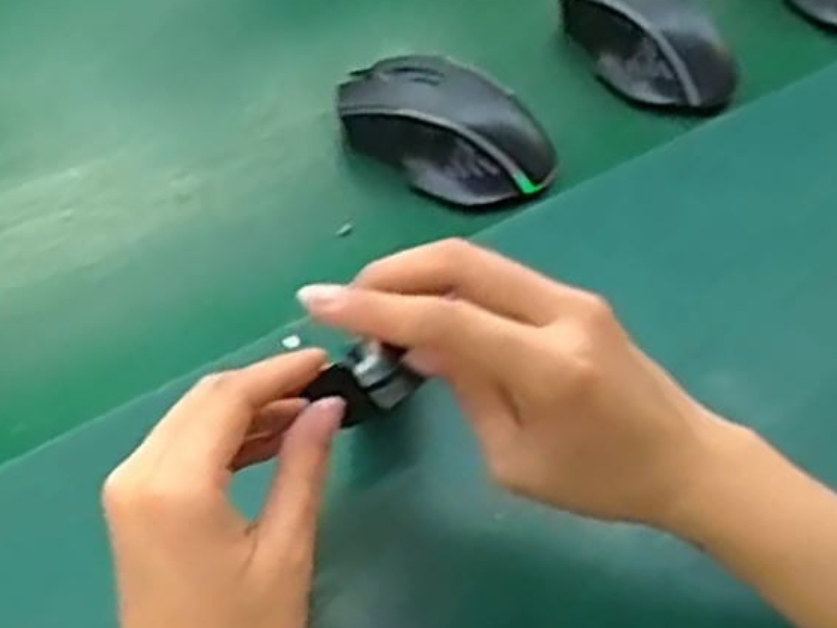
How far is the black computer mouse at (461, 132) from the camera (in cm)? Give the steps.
Endpoints: (351, 72), (539, 194)
Real size ~ 11.7 cm
Apparent size = sqrt((539 - 351)**2 + (194 - 72)**2) = 224 px
Focal length ~ 1070 px
Distance = focal length * real size / apparent size = 1070 * 11.7 / 224 = 55.9 cm
